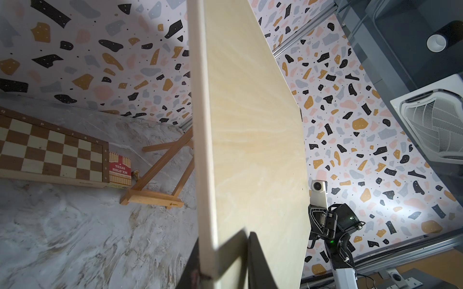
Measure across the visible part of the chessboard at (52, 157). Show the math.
Physical span ~ 11.8 cm
Endpoints: (50, 182), (56, 125)
Span in the image = sqrt((56 - 50)**2 + (182 - 125)**2) = 57 px
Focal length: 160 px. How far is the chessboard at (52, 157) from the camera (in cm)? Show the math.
Depth = focal length * physical span / span in the image = 160 * 11.8 / 57 = 33.1 cm
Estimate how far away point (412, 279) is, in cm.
65.3
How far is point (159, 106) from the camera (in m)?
0.71
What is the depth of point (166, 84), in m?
0.61
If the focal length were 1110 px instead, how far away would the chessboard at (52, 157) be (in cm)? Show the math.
Depth = focal length * physical span / span in the image = 1110 * 11.8 / 57 = 229.8 cm
